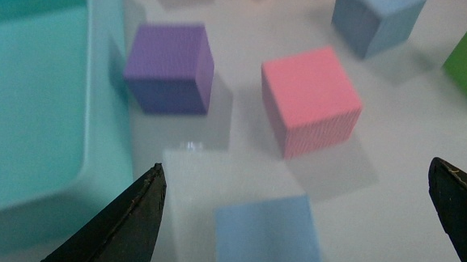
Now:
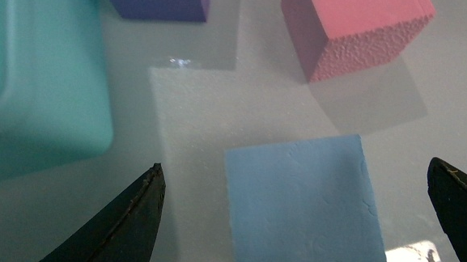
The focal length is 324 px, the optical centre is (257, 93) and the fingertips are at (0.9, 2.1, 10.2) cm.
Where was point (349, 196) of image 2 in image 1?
[300, 238]
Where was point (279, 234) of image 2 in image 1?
out of view
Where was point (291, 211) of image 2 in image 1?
[259, 250]
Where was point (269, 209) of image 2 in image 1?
[243, 249]
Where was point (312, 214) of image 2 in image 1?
[273, 252]
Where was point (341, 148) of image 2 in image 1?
[296, 204]
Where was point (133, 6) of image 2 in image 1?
[154, 106]
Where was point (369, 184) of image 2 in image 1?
[314, 230]
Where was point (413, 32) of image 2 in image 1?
[352, 120]
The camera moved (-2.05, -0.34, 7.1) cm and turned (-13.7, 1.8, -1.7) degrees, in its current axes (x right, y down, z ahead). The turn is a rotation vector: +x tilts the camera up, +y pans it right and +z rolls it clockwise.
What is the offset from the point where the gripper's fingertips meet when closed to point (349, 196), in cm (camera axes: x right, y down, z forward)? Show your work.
Same point in image 1: (300, 238)
Lens distortion: small
Without the rotation = (300, 238) rotated by (13.7, -1.8, 1.7) degrees = (284, 153)
Disparity in x = 284 − 349 = -65 px
Pixels from centre = 284 − 257 = 27 px
Depth = (focal length × move right − pixels from centre × move ahead) ÷ disparity = (324 × (-2.05) − 27 × 7.1) ÷ (-65) = (-664.2 − 191.7) ÷ (-65) = -855.9 ÷ (-65) = 13.2 cm
Right of the camera = (x − centre x) × depth ÷ focal length = (349 − 257) × 13.2 ÷ 324 = 3.7 cm
Down from the camera = (y − centre y) × depth ÷ focal length = (196 − 93) × 13.2 ÷ 324 = 4.2 cm
From the fingertips = (right, down, depth) − fingertips = (3.7, 4.2, 13.2) − (0.9, 2.1, 10.2) = (2.8, 2.1, 3.0) cm
Between the fingers? no
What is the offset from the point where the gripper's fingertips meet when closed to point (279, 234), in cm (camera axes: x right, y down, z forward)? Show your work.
Same point in image 1: out of view, so can't triangulate
Depth by eye ≈ 12.5 cm
Right of the camera = (x − centre x) × depth ÷ focal length = (279 − 257) × 12.5 ÷ 324 = 0.8 cm
Down from the camera = (y − centre y) × depth ÷ focal length = (234 − 93) × 12.5 ÷ 324 = 5.4 cm
From the fingertips = (right, down, depth) − fingertips = (0.8, 5.4, 12.5) − (0.9, 2.1, 10.2) = (-0.1, 3.3, 2.3) cm
Between the fingers? no
